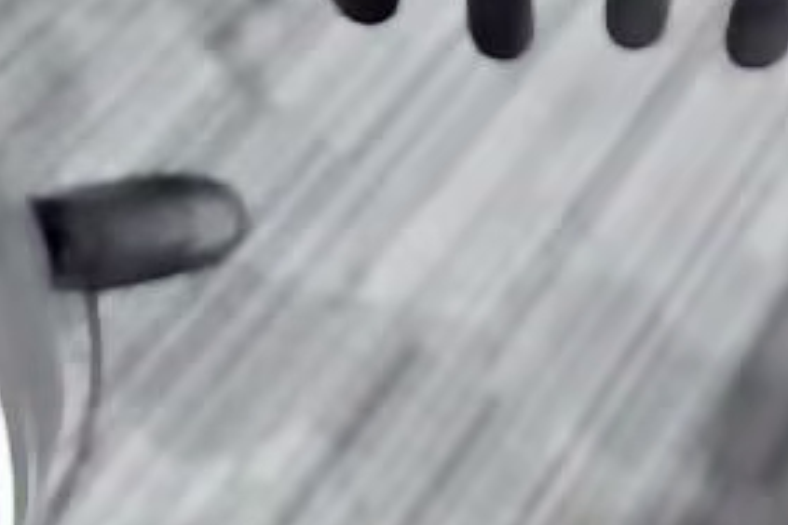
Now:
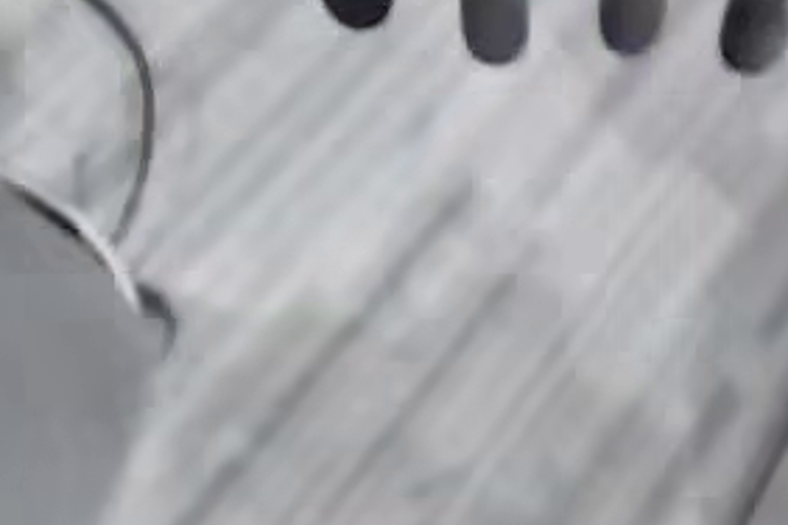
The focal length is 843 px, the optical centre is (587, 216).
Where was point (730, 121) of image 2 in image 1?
[713, 244]
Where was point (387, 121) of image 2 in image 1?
[320, 287]
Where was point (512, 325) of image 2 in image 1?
[471, 498]
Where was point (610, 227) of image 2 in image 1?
[579, 377]
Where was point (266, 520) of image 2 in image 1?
out of view
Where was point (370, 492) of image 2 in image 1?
out of view
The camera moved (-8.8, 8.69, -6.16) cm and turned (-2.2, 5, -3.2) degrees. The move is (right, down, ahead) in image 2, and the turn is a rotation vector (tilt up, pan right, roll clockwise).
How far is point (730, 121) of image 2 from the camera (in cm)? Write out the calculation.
Same point in image 1: (713, 244)
Lens distortion: small
With the camera's turn undone = (713, 244) rotated by (2.2, -5, 3.2) degrees = (638, 216)
Shift in y = 216 - 121 = 95 px
Pixels from centre = 216 - 216 = 0 px
Depth = (focal length * move down - pixels from centre * move ahead) / shift = (843 * 8.69 - 0 * (-6.16)) / 95 = (7325.67 - 0) / 95 = 7325.67 / 95 = 77.1 cm
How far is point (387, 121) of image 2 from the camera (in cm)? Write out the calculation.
Same point in image 1: (320, 287)
Lens distortion: small
With the camera's turn undone = (320, 287) rotated by (2.2, -5, 3.2) degrees = (234, 239)
Shift in x = 234 - 387 = -153 px
Pixels from centre = 234 - 587 = -353 px
Depth = (focal length * move right - pixels from centre * move ahead) / shift = (843 * (-8.8) - (-353) * (-6.16)) / (-153) = (-7418.4 - 2174.48) / (-153) = -9592.88 / (-153) = 62.7 cm
